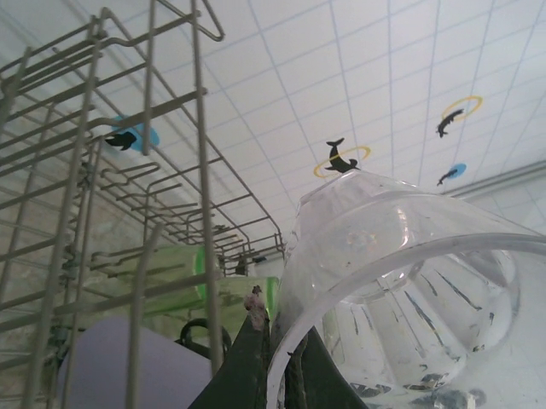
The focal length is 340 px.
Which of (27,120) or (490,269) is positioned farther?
(27,120)

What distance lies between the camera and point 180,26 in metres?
0.404

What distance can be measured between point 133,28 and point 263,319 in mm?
425

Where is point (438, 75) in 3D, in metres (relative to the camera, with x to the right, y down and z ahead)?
(0.281, -0.222, 0.562)

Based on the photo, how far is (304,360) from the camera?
0.216 feet

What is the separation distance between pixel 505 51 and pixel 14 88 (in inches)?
26.54

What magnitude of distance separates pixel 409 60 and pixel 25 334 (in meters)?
0.599

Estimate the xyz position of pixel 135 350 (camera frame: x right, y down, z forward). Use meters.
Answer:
(-0.056, 0.059, 0.136)

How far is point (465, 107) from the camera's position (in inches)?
25.65

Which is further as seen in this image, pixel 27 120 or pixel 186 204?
pixel 186 204

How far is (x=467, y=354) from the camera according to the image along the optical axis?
0.128 m

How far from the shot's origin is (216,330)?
128 mm

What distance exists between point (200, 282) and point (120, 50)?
387 mm

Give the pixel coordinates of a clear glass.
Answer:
(410, 290)

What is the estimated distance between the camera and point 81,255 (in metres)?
0.332

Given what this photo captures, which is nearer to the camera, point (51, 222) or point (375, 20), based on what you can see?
point (51, 222)

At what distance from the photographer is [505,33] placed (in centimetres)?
51.4

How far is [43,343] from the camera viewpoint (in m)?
0.143
